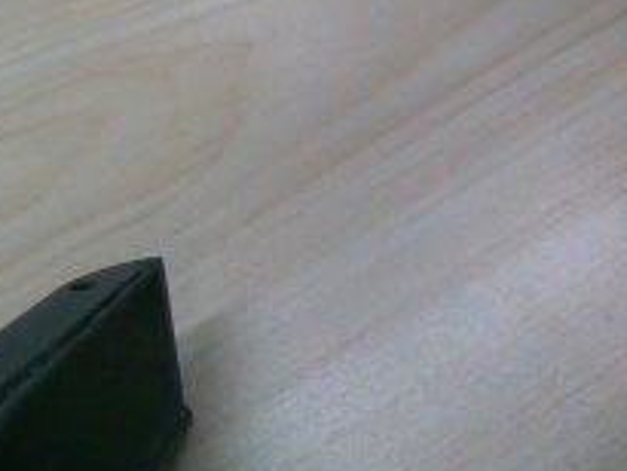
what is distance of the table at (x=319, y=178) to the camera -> Around 0.114m
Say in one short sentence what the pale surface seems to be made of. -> It seems to be made of wood or a wood-look laminate.
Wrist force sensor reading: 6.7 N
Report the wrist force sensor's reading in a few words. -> 6.7 N
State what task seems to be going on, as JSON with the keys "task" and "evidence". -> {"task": "unclear", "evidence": "no object is plainly being handled in view"}
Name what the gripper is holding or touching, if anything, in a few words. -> Nothing that can be seen.
